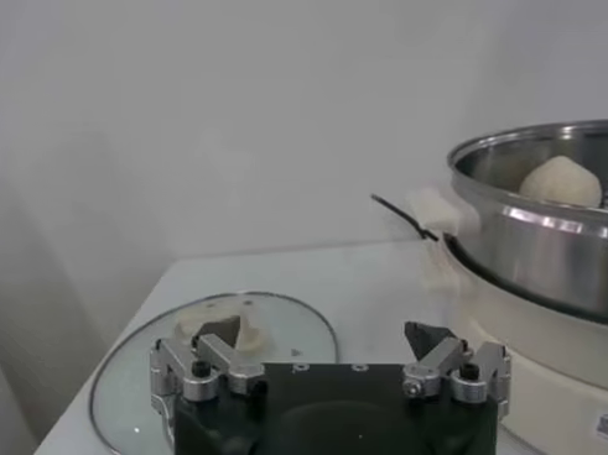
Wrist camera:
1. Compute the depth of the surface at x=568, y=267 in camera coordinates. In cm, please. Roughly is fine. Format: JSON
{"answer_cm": 25}
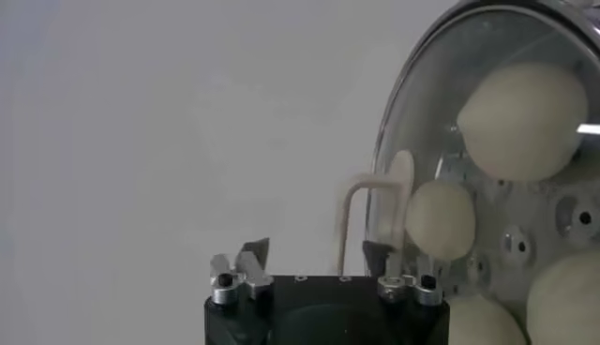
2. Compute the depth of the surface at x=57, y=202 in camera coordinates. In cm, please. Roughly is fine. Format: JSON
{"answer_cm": 52}
